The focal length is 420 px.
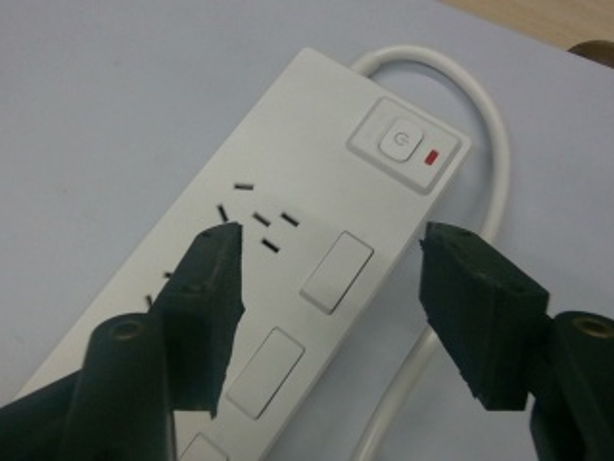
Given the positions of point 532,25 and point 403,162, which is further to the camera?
point 532,25

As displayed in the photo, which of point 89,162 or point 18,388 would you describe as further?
point 89,162

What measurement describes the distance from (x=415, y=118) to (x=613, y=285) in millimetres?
106

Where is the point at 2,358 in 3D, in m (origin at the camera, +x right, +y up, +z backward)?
(-0.132, -0.055, -0.175)

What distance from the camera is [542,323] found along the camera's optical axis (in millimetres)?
71

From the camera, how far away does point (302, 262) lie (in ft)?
0.513

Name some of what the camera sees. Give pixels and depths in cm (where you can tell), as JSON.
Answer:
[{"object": "main switch", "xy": [407, 145], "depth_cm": 16.6}, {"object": "white cable", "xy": [490, 123]}, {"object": "white power strip", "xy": [292, 260], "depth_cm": 15.7}]

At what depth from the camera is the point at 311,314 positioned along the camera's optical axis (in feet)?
0.495

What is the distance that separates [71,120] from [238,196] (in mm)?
110

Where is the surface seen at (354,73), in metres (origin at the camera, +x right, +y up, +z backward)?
(0.020, 0.067, -0.179)

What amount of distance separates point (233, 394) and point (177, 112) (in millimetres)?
137

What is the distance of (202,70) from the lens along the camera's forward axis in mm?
212

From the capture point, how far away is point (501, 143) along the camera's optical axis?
18.0 centimetres

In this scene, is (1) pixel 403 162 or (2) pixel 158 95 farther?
(2) pixel 158 95

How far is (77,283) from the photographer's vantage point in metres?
0.183

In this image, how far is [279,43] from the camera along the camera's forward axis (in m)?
0.215

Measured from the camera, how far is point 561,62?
20.2cm

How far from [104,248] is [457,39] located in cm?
19.8
